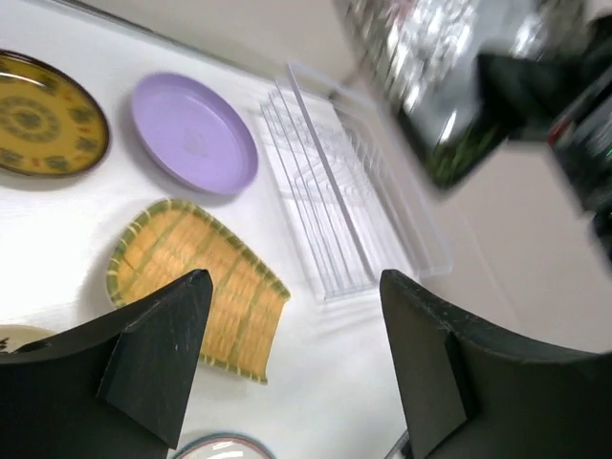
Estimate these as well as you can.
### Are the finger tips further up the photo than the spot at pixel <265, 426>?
yes

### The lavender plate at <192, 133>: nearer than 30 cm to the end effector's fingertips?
no

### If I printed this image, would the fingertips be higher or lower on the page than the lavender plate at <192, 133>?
lower

